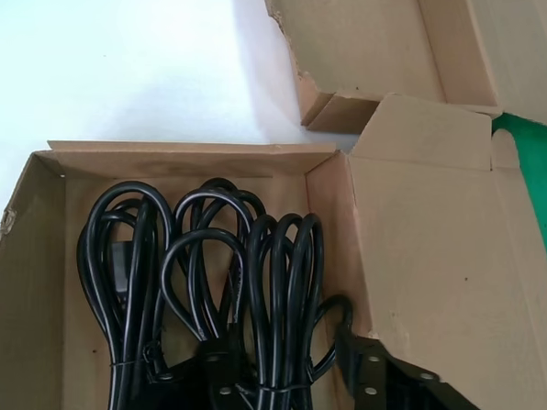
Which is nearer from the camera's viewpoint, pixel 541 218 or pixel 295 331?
pixel 295 331

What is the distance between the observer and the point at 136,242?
0.20m

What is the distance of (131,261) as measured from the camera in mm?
202

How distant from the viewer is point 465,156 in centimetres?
30.8

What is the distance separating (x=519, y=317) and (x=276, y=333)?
0.737ft

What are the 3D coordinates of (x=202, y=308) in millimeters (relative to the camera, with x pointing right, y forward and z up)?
(-41, 206, -60)

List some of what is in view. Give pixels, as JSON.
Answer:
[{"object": "black power cords", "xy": [206, 281]}]

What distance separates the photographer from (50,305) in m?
0.21

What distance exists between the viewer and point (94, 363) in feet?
0.71

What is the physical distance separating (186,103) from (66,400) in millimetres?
216

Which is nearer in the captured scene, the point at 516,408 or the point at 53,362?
the point at 53,362

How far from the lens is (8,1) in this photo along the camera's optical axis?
25.9cm

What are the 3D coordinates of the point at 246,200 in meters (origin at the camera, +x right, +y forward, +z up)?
(-0.017, 0.230, 0.003)

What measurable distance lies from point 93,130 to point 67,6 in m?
0.10

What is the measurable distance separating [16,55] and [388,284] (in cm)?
30.3

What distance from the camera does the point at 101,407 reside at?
0.21 metres

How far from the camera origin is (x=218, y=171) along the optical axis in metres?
0.26

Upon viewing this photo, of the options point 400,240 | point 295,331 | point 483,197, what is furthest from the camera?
point 483,197
